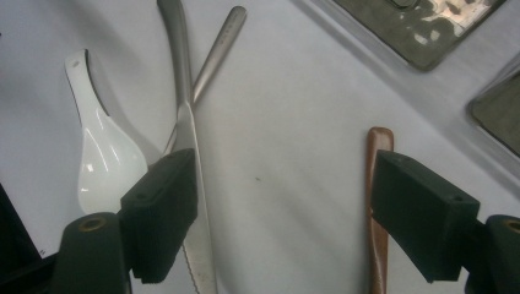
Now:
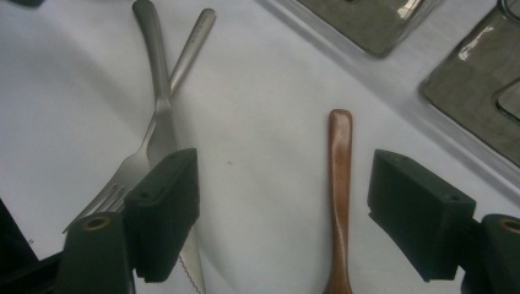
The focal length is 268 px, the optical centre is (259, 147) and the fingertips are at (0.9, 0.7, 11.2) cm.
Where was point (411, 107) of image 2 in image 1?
[457, 128]
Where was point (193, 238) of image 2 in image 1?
[209, 255]
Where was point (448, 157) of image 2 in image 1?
[496, 186]
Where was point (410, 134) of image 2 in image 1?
[455, 158]
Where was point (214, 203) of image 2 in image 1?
[237, 223]
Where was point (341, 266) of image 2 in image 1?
out of view
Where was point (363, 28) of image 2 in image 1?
[408, 38]
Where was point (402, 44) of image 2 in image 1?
[450, 57]
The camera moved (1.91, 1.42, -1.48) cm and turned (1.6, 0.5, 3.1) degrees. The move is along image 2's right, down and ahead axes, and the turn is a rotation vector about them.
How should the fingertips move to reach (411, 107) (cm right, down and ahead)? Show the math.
Match in image 1: (457, 128)
Lens distortion: small
Corrected for the turn = (457, 128) rotated by (-1.6, -0.5, -3.1) degrees = (452, 125)
Parallax in x = 452 - 411 = 41 px
Pixels from centre = 452 - 259 = 193 px
Depth = (focal length × move right - pixels from centre × move ahead) / parallax = (268 × 1.91 - 193 × (-1.48)) / 41 = (511.88 - (-285.64)) / 41 = 797.52 / 41 = 19.5 cm
Right of the camera = (x - centre x) × depth / focal length = (411 - 259) × 19.5 / 268 = 11.1 cm
Down from the camera = (y - centre y) × depth / focal length = (107 - 147) × 19.5 / 268 = -2.9 cm
Offset = (right, down, depth) - fingertips = (11.1, -2.9, 19.5) - (0.9, 0.7, 11.2) = (10.2, -3.6, 8.3) cm
Would closing now pinch that exact spot? no
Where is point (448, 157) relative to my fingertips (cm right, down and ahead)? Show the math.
Match in image 1: (496, 186)
Lens distortion: small
Corrected for the turn = (496, 186) rotated by (-1.6, -0.5, -3.1) degrees = (495, 181)
Parallax in x = 495 - 448 = 47 px
Pixels from centre = 495 - 259 = 236 px
Depth = (focal length × move right - pixels from centre × move ahead) / parallax = (268 × 1.91 - 236 × (-1.48)) / 47 = (511.88 - (-349.28)) / 47 = 861.16 / 47 = 18.3 cm
Right of the camera = (x - centre x) × depth / focal length = (448 - 259) × 18.3 / 268 = 12.9 cm
Down from the camera = (y - centre y) × depth / focal length = (157 - 147) × 18.3 / 268 = 0.7 cm
Offset = (right, down, depth) - fingertips = (12.9, 0.7, 18.3) - (0.9, 0.7, 11.2) = (12.0, 0.0, 7.1) cm
Would closing now pinch that exact spot? no
